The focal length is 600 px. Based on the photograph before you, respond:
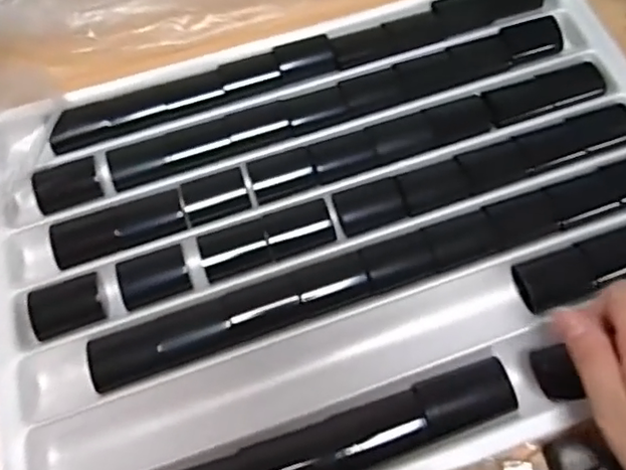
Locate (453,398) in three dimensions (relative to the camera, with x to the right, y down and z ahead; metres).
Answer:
(0.087, 0.098, 0.392)

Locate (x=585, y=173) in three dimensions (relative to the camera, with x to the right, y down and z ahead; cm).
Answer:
(19.8, -4.7, 43.7)

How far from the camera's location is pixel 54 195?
1.466ft

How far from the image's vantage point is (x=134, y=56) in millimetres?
489

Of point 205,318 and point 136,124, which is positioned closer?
point 205,318

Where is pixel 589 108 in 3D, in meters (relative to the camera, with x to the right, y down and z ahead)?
(0.214, -0.100, 0.459)

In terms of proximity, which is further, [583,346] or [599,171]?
[599,171]

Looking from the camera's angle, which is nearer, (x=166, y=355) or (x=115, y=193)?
(x=166, y=355)

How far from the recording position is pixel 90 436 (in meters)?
0.411

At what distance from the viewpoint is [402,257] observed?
16.43 inches

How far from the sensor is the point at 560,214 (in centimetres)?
42.9

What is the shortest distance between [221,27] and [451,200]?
0.245m

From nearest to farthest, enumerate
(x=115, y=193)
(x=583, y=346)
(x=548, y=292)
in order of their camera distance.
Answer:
(x=583, y=346) → (x=548, y=292) → (x=115, y=193)

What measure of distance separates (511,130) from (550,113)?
0.037 m

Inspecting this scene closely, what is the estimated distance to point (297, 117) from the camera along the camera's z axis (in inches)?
18.20

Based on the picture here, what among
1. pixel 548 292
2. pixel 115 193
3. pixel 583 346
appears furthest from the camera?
pixel 115 193

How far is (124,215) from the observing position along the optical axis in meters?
0.440

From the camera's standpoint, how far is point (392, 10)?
1.645 feet

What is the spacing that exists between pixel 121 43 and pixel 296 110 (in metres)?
0.162

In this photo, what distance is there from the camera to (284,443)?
1.291 feet

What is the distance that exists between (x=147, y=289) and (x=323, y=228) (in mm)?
127

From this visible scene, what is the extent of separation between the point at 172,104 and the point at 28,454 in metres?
0.257

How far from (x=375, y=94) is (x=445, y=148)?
0.071 meters
